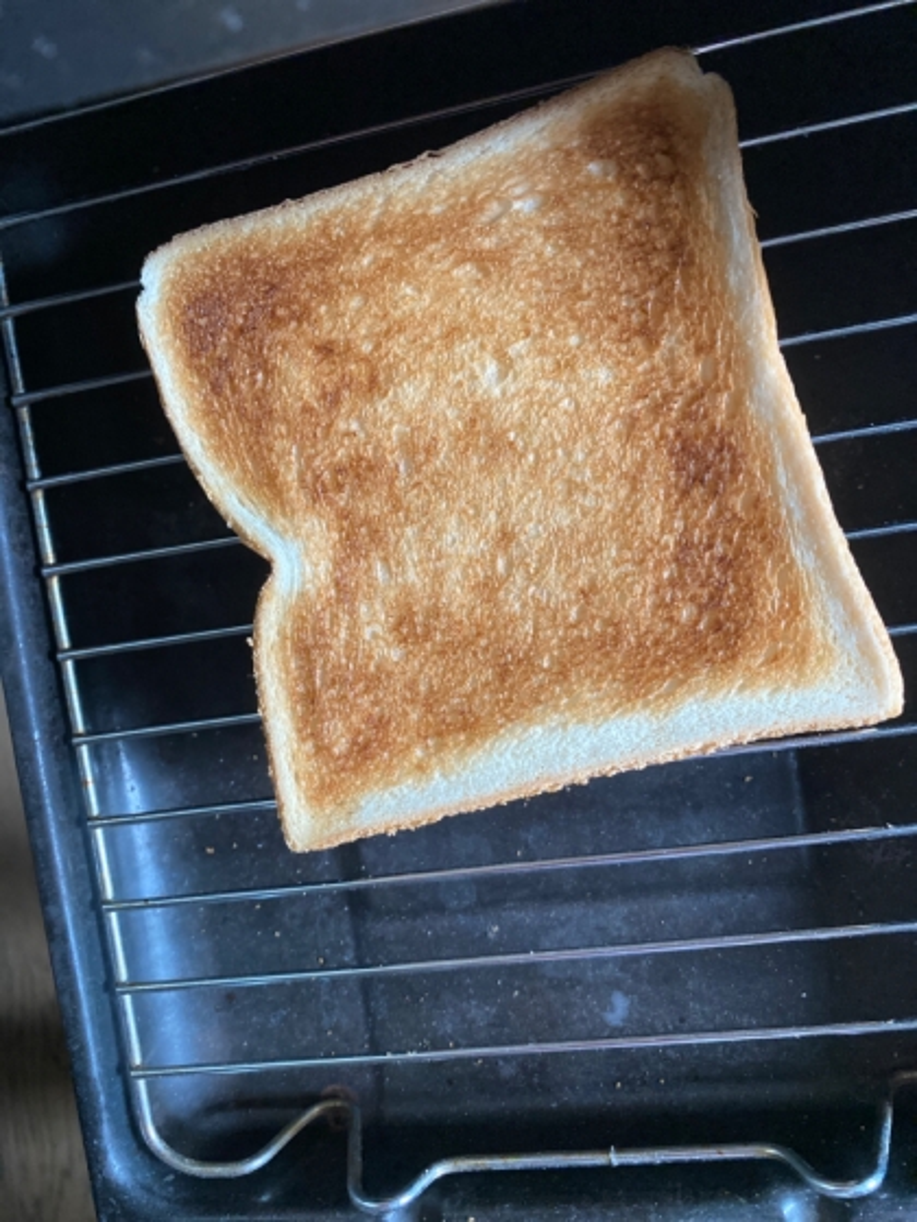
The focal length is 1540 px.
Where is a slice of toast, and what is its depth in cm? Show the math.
Position in the image: (518, 463)
Opposite edges: (446, 156), (584, 777)
Apparent size = √((584 - 446)² + (777 - 156)²) = 636 px
Actual size ≈ 11.8 cm
Depth = focal length × actual size / apparent size = 1540 × 11.8 / 636 = 28.6 cm
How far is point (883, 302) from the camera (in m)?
0.307
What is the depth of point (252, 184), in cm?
31.9
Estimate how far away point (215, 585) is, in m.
0.328
